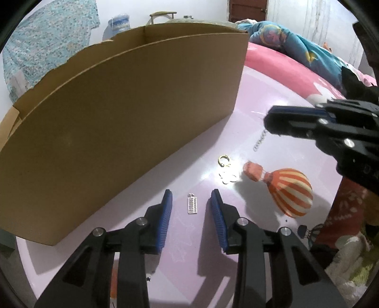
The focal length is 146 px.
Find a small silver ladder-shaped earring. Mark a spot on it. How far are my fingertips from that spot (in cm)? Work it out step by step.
Where the fingertips would meet: at (189, 198), depth: about 13.1 cm
Small silver ladder-shaped earring: at (192, 205), depth: about 12.0 cm
Ahead = object depth - fingertip depth = 12.0 - 13.1 = -1.1 cm
Right of the fingertips: about 0.3 cm
Down from the fingertips: about 0.4 cm
Distance = sqrt(ahead^2 + right^2 + down^2) = sqrt((-1.1)^2 + 0.3^2 + 0.4^2) = 1.2 cm
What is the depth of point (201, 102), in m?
0.12
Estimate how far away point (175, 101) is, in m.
0.10
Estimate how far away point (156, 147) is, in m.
0.12
